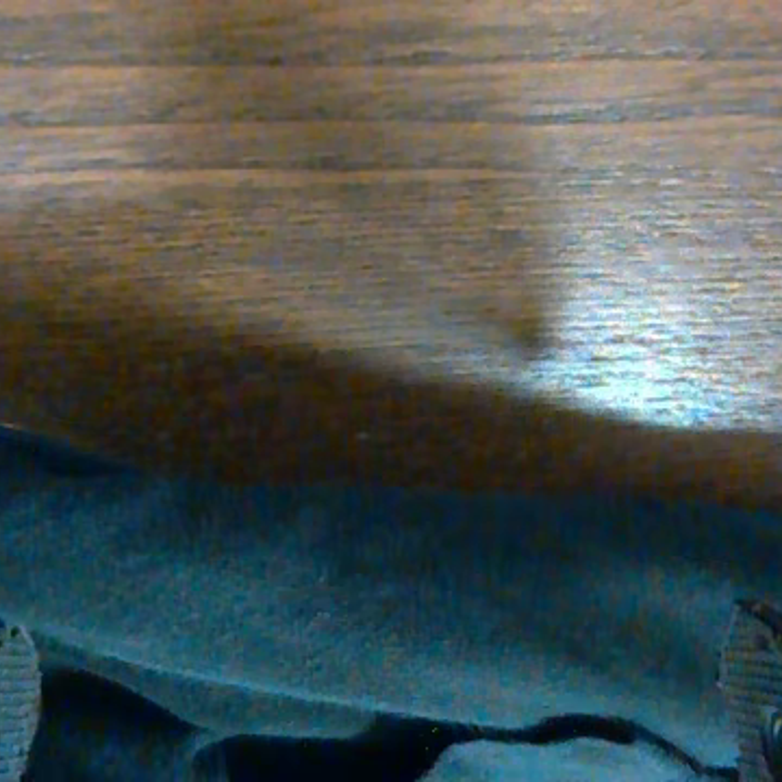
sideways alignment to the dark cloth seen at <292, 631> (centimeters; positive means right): -1.4
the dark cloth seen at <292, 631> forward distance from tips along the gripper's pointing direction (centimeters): 1.2
